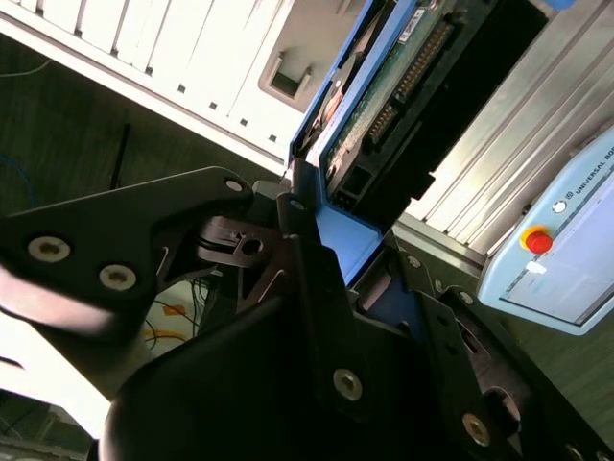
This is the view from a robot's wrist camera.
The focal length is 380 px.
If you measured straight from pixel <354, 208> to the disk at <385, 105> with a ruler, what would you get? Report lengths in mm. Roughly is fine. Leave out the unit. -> 35
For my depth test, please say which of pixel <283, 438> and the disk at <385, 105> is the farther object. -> disk at <385, 105>
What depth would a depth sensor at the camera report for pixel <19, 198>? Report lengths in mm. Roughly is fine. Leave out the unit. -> 1426
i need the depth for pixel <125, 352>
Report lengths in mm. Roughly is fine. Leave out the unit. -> 70
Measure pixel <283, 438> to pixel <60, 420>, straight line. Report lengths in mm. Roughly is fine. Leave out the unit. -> 2313
